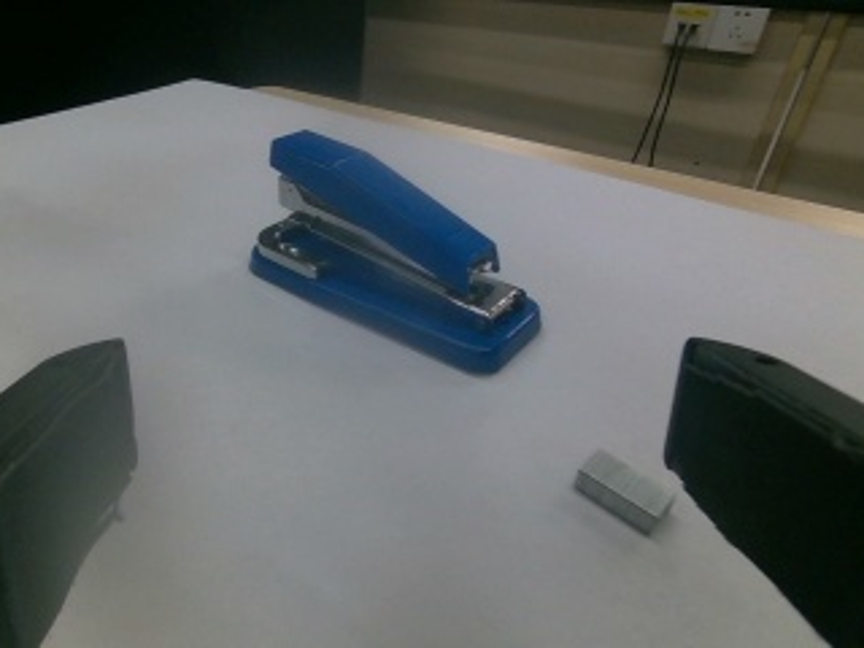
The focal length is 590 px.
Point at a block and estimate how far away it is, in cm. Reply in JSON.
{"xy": [625, 490], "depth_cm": 16.7}
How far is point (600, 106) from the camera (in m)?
1.346
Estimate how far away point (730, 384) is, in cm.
7.6
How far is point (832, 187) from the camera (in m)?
1.179
